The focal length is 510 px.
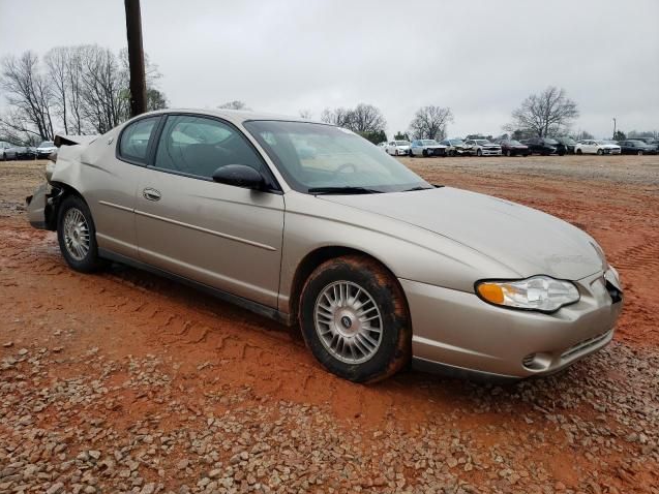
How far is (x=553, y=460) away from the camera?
242cm

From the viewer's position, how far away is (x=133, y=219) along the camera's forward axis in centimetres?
403

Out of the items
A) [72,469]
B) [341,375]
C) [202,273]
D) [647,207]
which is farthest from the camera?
[647,207]

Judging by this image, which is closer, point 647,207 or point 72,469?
point 72,469

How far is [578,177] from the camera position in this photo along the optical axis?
56.9 ft

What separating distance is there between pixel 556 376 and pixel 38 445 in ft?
9.49

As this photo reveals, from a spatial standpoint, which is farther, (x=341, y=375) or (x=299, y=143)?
(x=299, y=143)

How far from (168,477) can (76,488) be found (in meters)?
0.36

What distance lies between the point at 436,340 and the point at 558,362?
612 millimetres

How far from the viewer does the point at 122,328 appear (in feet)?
11.8

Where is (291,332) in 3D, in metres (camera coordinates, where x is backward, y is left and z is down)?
(-3.68, 0.28, 0.62)

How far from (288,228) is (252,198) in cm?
36

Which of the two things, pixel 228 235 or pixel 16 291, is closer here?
pixel 228 235

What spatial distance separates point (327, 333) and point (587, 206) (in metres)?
8.95

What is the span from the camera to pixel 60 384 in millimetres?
2834

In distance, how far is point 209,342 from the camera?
3.44 m

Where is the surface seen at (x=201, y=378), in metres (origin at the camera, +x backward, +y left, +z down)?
(-2.97, 0.75, 0.77)

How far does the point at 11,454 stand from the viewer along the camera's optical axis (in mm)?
2254

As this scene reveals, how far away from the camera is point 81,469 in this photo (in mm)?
2190

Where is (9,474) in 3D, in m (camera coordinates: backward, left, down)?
(-2.13, 1.34, 0.96)

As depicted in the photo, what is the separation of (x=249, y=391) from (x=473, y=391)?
1299 millimetres

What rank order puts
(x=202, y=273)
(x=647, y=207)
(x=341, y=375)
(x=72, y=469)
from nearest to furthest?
(x=72, y=469)
(x=341, y=375)
(x=202, y=273)
(x=647, y=207)

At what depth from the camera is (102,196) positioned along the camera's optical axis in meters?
4.29
